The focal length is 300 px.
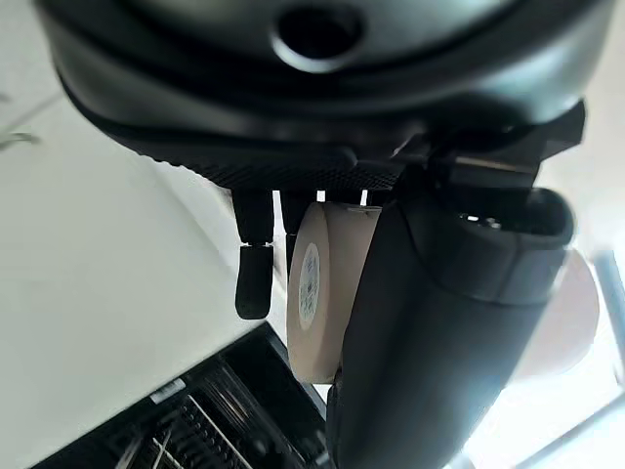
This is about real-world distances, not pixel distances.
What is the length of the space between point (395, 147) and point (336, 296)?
0.04 metres

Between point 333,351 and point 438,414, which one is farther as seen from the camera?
point 333,351

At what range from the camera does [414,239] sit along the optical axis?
2.20 inches

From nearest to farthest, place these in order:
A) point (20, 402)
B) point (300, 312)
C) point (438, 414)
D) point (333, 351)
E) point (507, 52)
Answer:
point (507, 52) < point (438, 414) < point (333, 351) < point (300, 312) < point (20, 402)

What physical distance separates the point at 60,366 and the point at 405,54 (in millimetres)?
630

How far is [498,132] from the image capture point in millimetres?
51

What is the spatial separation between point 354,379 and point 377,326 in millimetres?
18

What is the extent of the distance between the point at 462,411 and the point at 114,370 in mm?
575

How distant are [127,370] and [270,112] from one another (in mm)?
573

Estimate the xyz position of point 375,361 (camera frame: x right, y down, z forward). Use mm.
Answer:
(11, 26, 67)

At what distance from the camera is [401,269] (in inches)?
2.32

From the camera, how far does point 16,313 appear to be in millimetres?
431

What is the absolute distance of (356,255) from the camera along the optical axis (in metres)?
0.08

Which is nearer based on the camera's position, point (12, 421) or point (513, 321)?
point (513, 321)

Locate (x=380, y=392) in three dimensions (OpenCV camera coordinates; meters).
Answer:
(0.012, 0.033, 0.067)

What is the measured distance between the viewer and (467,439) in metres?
0.07

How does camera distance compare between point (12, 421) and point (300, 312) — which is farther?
point (12, 421)

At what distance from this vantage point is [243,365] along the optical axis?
502 mm

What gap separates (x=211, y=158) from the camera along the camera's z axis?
2.51 inches

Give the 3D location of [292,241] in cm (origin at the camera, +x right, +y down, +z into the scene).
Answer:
(-1.7, -0.3, 14.5)

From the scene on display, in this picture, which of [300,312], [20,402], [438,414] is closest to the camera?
[438,414]

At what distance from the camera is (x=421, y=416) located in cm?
6.5

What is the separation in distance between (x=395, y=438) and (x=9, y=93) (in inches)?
22.87
